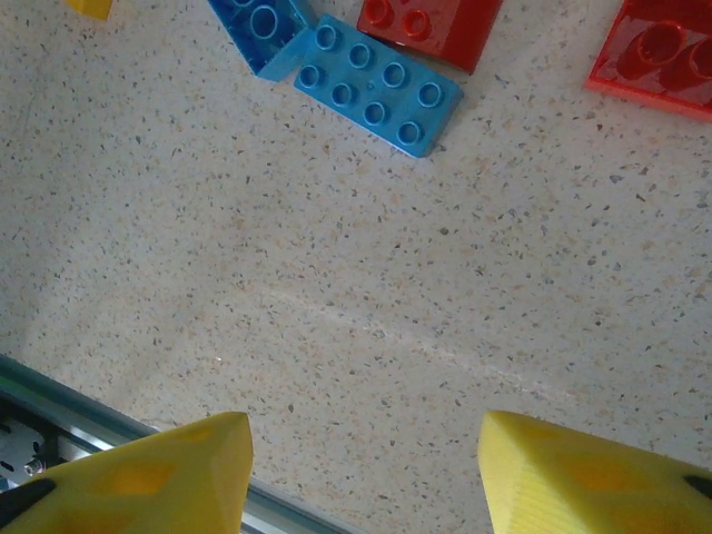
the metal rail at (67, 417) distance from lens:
33.2cm
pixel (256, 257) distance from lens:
23.7cm
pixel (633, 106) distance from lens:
16.3cm
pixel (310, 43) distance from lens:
17.8cm
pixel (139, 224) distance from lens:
25.8cm
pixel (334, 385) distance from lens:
24.1cm
